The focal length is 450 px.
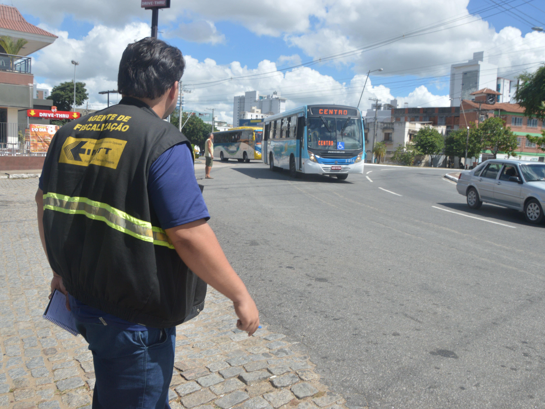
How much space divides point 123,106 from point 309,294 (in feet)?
12.2

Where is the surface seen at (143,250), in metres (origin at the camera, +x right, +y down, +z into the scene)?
(-0.47, 0.17, 1.65)

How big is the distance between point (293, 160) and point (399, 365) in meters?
17.4

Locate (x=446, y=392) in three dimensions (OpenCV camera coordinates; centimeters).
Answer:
(120, 130, 308)

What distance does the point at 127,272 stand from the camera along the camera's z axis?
5.45 feet

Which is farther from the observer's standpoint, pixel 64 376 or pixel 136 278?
pixel 64 376

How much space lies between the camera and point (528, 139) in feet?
151

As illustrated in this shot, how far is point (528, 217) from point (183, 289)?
11.4 meters

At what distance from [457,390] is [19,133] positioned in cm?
2268

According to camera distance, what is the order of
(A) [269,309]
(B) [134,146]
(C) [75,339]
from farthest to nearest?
(A) [269,309], (C) [75,339], (B) [134,146]

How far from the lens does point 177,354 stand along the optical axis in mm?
3591

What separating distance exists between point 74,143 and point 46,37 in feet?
98.0

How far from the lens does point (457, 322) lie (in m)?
4.32

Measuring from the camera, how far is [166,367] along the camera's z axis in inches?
71.1

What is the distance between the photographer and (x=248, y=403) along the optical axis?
290 cm

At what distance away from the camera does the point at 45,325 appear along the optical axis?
4.15 m

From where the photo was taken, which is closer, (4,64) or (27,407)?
(27,407)

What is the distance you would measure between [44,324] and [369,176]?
22.0 metres

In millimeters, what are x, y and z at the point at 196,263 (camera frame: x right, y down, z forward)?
(-280, 216, 1670)

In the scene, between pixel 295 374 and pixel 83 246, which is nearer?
pixel 83 246

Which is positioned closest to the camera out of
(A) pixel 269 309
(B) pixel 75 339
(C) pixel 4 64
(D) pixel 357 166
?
(B) pixel 75 339

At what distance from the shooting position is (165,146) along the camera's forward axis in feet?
5.31

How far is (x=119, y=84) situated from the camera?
1.85m
